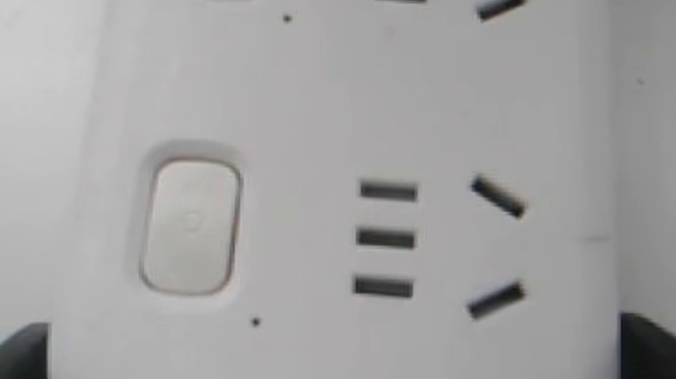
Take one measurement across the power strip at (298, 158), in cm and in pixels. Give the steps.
Actual span ≈ 6.3 cm
Endpoints: (86, 158), (612, 158)
Span in pixels = 612 − 86 = 526 px
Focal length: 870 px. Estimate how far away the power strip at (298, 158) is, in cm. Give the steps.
Distance = focal length × actual span / span in pixels = 870 × 6.3 / 526 = 10.4 cm
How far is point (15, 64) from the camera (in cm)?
14.6
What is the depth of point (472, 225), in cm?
10.0
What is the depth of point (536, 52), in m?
0.108
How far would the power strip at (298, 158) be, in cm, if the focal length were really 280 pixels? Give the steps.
Distance = focal length × actual span / span in pixels = 280 × 6.3 / 526 = 3.4 cm
